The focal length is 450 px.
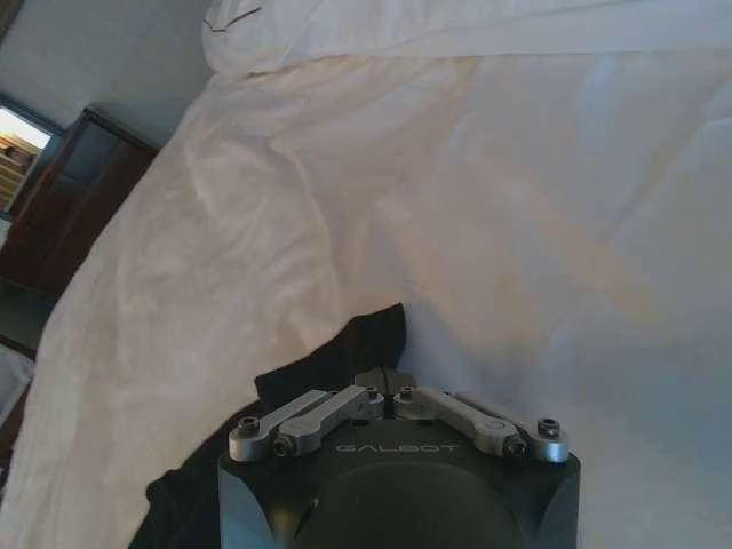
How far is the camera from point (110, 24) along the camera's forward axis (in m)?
2.68

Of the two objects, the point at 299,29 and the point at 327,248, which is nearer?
the point at 327,248

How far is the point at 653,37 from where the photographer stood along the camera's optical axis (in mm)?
234

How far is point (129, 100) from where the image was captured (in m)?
2.86

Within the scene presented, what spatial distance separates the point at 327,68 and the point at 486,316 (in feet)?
1.68

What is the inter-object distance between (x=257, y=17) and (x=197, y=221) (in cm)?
33.2

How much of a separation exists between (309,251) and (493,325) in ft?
0.74

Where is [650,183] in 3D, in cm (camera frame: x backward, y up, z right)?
(-20.5, 4.3, 13.3)

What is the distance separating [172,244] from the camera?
0.74 metres

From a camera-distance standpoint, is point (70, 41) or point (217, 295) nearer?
point (217, 295)

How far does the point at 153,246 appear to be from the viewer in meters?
0.82

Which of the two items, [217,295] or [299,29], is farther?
[299,29]

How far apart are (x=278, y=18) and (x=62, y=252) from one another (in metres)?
2.55

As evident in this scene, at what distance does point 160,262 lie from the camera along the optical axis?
2.429ft

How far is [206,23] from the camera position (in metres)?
1.25

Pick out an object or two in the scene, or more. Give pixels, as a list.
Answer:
- black sleeve (337, 355)

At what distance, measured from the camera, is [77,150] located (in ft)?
8.07

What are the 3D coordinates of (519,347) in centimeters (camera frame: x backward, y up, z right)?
(-21.8, -3.4, 7.7)
